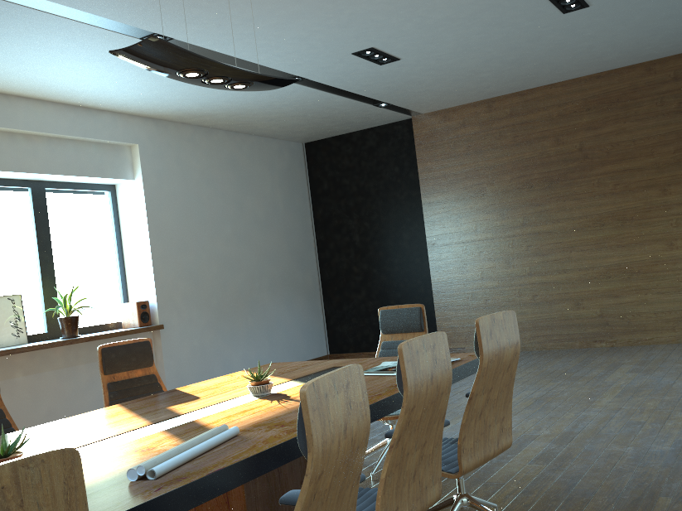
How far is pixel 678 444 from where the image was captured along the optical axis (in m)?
4.84

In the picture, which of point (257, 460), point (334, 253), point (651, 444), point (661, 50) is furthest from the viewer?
point (334, 253)

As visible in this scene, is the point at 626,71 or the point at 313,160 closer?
the point at 626,71

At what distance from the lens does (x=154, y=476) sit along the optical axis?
2.44 meters

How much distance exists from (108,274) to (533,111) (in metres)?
6.19

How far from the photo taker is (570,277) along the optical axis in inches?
400

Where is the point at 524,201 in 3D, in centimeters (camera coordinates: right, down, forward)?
(264, -77, 1045)

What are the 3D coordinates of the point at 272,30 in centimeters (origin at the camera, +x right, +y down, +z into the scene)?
(-63, -207, 682)

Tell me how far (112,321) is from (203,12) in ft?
15.1

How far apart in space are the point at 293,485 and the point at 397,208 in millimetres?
8159

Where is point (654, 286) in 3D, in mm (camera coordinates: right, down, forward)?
(4142, 416, 9572)

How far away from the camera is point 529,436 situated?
554 cm

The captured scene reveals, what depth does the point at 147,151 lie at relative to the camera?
950 cm

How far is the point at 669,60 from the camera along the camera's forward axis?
938cm

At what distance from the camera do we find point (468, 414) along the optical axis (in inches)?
133

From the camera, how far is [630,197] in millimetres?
9692

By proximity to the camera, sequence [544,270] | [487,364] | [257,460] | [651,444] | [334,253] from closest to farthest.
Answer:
[257,460] → [487,364] → [651,444] → [544,270] → [334,253]

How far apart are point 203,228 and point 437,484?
7.64 m

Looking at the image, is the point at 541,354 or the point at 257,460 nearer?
the point at 257,460

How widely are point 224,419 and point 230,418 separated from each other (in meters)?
0.03

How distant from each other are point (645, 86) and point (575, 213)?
1.87 m

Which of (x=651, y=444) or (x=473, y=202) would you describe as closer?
(x=651, y=444)

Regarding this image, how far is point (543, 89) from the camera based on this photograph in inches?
404
